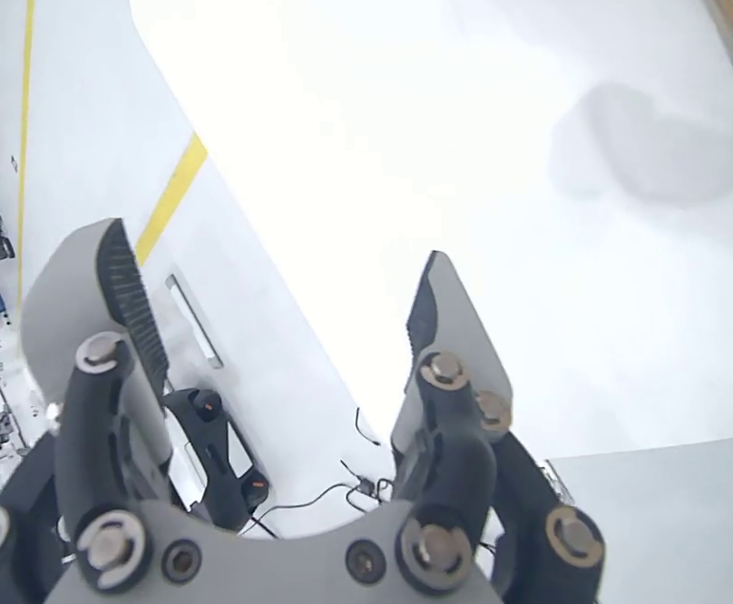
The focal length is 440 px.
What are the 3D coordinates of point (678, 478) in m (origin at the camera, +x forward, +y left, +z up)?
(0.896, -0.561, -0.318)

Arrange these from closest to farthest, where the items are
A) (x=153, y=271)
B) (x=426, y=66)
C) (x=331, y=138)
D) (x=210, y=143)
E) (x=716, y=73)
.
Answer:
(x=716, y=73) < (x=426, y=66) < (x=331, y=138) < (x=210, y=143) < (x=153, y=271)

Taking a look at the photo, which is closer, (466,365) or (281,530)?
(466,365)

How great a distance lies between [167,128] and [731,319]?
1605mm

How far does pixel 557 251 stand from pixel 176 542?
0.266 metres

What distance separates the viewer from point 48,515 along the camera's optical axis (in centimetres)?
7.0

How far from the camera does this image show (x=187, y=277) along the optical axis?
1722mm

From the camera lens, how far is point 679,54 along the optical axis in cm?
20.7

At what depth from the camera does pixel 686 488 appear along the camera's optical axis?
0.894 metres

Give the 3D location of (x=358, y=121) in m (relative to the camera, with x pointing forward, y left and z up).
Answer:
(0.317, 0.004, 0.135)

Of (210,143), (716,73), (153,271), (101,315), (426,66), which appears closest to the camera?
(101,315)

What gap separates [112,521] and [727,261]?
27.7 centimetres

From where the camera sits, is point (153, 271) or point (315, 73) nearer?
point (315, 73)

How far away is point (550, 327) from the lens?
0.988 feet

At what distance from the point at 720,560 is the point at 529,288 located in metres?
0.943

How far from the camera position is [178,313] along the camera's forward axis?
1.868m

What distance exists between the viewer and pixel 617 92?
227 mm

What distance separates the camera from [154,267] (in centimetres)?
186.0

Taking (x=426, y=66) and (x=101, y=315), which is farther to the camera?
(x=426, y=66)

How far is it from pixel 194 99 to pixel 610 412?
1.474 feet

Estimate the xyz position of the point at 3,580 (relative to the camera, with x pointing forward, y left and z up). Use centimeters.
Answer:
(5.9, 5.6, -4.4)

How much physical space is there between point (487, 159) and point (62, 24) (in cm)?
224.0

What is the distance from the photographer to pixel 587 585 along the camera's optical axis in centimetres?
7.8
